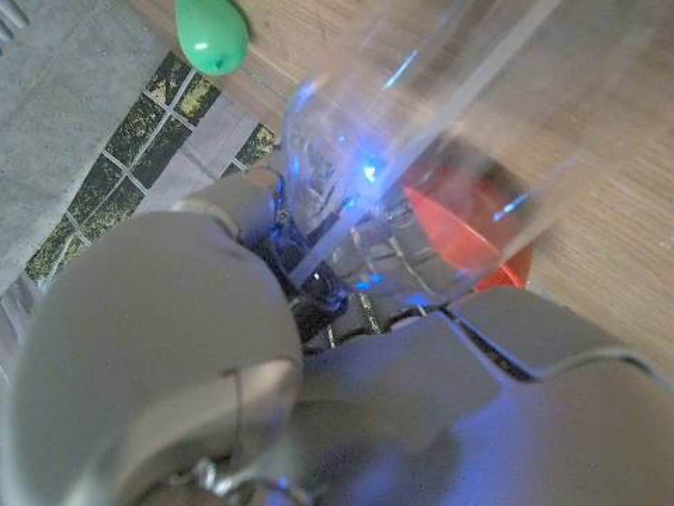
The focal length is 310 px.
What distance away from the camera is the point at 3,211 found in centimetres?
88.2

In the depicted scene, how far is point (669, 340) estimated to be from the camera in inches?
9.61

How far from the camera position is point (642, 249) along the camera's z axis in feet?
0.617

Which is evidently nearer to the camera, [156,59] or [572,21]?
[572,21]

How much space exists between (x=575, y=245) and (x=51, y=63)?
3.646 feet

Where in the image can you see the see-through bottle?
(466, 85)

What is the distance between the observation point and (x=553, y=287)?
0.318m

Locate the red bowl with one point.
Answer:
(468,234)

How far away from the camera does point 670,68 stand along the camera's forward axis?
0.111 meters

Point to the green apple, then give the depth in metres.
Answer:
[214, 33], 0.323 metres

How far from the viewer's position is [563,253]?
10.09 inches

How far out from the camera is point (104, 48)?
2.759ft

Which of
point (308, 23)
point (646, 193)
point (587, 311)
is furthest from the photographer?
point (587, 311)

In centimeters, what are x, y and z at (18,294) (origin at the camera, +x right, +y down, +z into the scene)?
(-89.6, 10.9, 91.1)

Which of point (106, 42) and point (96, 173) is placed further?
point (96, 173)

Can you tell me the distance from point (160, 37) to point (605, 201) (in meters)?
1.010

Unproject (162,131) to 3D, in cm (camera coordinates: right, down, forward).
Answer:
(-48.5, -31.0, 89.6)

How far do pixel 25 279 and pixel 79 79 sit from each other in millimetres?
535

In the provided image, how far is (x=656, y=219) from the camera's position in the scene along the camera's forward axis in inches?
6.48

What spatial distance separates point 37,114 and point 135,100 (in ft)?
0.748
